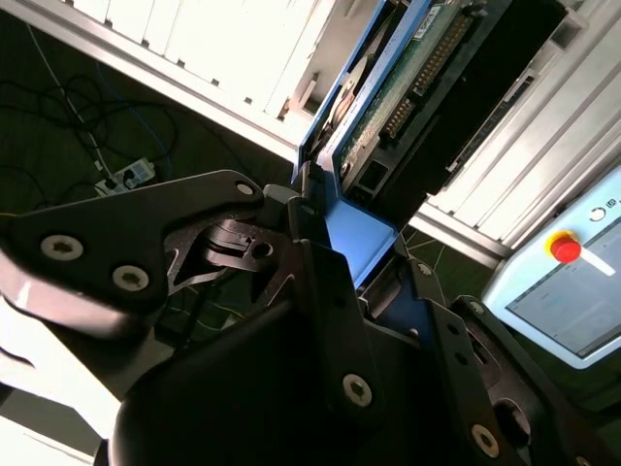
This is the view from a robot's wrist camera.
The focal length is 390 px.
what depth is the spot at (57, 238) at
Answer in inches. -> 2.7 inches
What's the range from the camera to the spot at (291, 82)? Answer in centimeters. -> 40.7 centimeters
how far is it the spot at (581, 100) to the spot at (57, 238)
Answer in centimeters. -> 49.4 centimeters
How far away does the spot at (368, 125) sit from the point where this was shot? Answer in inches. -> 5.8 inches
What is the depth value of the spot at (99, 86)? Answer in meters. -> 1.217 meters
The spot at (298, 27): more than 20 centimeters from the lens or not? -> Yes
